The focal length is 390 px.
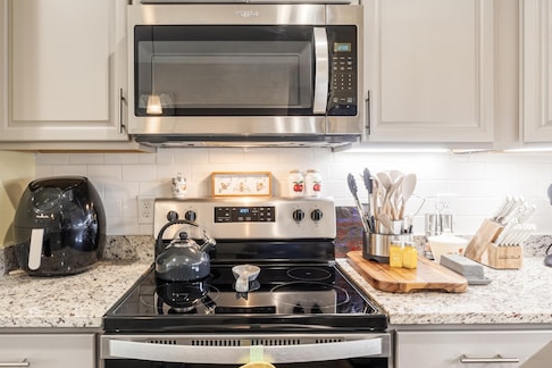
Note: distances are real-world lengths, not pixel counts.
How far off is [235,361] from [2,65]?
4.08ft

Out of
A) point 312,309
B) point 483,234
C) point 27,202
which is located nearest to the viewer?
point 312,309

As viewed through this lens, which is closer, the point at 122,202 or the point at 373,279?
the point at 373,279

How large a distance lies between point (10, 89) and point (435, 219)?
1743 millimetres

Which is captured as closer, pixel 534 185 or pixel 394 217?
pixel 394 217

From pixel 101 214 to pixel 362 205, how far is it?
3.55ft

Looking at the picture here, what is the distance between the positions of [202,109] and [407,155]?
941mm

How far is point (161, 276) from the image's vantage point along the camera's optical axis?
4.41 feet

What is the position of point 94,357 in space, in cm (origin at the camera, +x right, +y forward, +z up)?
(-49, 104, -47)

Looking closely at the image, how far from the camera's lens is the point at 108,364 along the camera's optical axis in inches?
40.7

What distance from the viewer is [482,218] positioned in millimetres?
1799

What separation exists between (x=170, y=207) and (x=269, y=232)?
42 centimetres

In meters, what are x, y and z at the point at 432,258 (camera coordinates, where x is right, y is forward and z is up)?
(0.65, 1.71, -0.31)

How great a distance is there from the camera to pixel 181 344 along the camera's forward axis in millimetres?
1036

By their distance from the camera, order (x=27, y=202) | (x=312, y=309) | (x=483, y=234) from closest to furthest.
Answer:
(x=312, y=309), (x=27, y=202), (x=483, y=234)

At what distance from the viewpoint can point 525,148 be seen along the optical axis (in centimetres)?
148

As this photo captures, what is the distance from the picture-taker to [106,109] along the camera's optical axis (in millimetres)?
1331

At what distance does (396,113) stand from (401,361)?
80cm

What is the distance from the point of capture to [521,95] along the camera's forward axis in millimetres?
1466

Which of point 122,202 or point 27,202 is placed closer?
point 27,202

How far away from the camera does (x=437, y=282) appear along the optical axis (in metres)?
1.24

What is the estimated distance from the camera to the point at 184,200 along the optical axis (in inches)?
63.0

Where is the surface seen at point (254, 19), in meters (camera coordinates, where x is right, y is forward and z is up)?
(-0.07, 1.33, 0.56)
